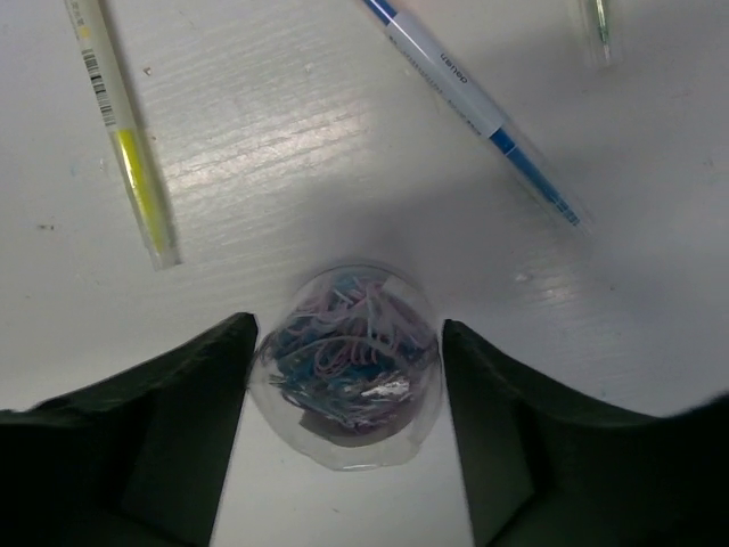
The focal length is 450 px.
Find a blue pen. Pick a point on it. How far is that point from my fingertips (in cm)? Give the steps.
Where the fingertips would meet: at (346, 327), depth ≈ 14.9 cm
Blue pen: at (441, 71), depth ≈ 14.7 cm
Forward = object depth - fingertip depth = 14.7 - 14.9 = -0.2 cm
Right of the fingertips ≈ 3.1 cm
Down from the fingertips ≈ -8.5 cm
Total distance = √(forward² + right² + down²) = √((-0.2)² + 3.1² + (-8.5)²) = 9.0 cm
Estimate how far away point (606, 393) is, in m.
0.182
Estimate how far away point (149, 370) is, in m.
0.095
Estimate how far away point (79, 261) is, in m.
0.182
